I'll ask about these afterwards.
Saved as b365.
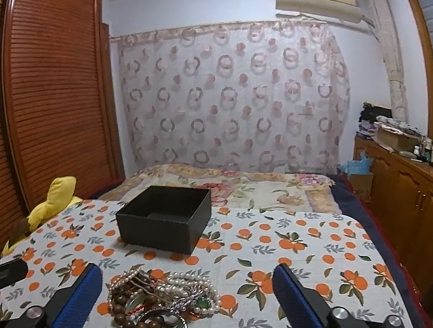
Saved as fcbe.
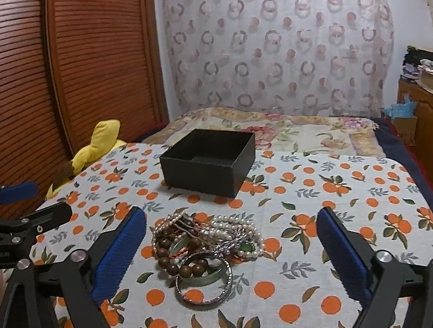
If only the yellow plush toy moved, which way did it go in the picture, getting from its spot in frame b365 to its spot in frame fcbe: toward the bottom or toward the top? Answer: Toward the top
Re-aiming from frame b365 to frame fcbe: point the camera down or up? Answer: Down
